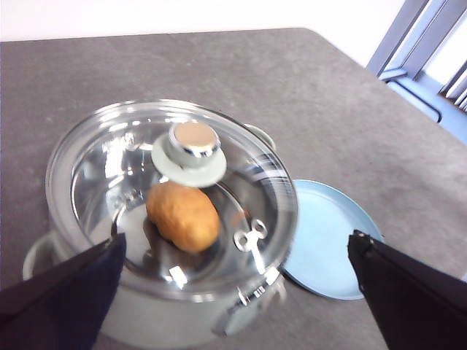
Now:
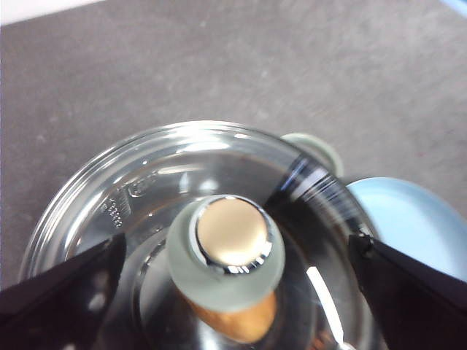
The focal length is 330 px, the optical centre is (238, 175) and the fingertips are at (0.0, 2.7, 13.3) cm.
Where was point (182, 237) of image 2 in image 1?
[162, 145]
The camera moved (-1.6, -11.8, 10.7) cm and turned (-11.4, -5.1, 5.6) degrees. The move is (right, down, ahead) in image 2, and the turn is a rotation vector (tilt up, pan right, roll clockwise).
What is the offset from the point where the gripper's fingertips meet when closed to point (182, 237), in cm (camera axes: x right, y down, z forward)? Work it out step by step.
Same point in image 1: (162, 145)
Lens distortion: small
Corrected for the turn = (162, 145) rotated by (11.4, 5.1, -5.6) degrees = (184, 84)
Shift in y = 84 - 237 = -153 px
Pixels from centre = 84 - 175 = -91 px
Depth = (focal length * move down - pixels from centre * move ahead) / shift = (330 * (-11.8) - (-91) * 10.7) / (-153) = (-3894 - (-973.7)) / (-153) = -2920.3 / (-153) = 19.1 cm
Right of the camera = (x - centre x) * depth / focal length = (182 - 238) * 19.1 / 330 = -3.2 cm
Down from the camera = (y - centre y) * depth / focal length = (237 - 175) * 19.1 / 330 = 3.6 cm
From the fingertips = (right, down, depth) - fingertips = (-3.2, 3.6, 19.1) - (0.0, 2.7, 13.3) = (-3.2, 0.9, 5.8) cm
If I closed now, would that point be between the fingertips? no
